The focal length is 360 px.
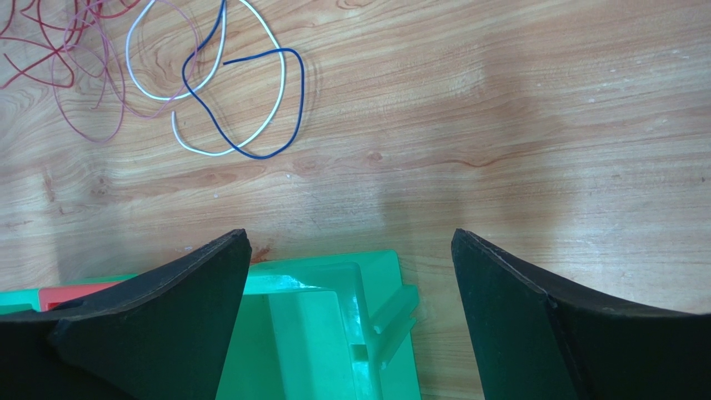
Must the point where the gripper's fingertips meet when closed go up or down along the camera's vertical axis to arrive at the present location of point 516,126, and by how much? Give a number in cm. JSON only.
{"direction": "up", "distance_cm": 5.4}

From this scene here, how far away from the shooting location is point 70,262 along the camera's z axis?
36.7 centimetres

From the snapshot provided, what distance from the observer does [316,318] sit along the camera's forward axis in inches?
9.46

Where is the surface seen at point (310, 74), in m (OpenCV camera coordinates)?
(-0.026, -0.081, 0.233)

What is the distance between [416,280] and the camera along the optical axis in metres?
0.211

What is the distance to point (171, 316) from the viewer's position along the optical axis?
0.086m

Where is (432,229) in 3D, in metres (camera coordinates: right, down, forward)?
(0.047, 0.017, 0.206)

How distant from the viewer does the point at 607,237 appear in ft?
0.557

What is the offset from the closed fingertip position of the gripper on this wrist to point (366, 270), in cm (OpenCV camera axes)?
(0.8, 1.7, 2.2)

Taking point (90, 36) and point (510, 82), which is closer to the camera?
point (510, 82)

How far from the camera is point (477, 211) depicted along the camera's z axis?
0.638 feet

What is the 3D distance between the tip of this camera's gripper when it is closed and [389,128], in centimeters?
8.9

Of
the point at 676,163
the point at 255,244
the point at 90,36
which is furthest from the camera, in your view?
the point at 90,36

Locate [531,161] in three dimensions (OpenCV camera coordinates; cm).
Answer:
(9.2, -1.9, 18.1)

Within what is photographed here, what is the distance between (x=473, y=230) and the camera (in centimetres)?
19.6

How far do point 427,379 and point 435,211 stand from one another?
10.1cm

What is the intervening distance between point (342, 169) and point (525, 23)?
0.414 ft

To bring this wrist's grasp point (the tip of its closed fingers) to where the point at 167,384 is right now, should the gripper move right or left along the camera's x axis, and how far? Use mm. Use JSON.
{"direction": "left", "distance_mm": 43}

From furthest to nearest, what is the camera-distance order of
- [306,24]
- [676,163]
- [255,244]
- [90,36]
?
[90,36]
[255,244]
[306,24]
[676,163]

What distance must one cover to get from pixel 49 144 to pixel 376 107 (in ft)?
1.198

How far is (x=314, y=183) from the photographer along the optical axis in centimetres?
23.7

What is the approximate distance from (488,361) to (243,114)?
0.723 ft

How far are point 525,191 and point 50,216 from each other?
45.4 cm

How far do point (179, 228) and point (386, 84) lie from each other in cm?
20.4

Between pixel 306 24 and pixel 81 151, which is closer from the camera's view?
pixel 306 24

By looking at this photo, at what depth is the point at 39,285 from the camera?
1.300ft
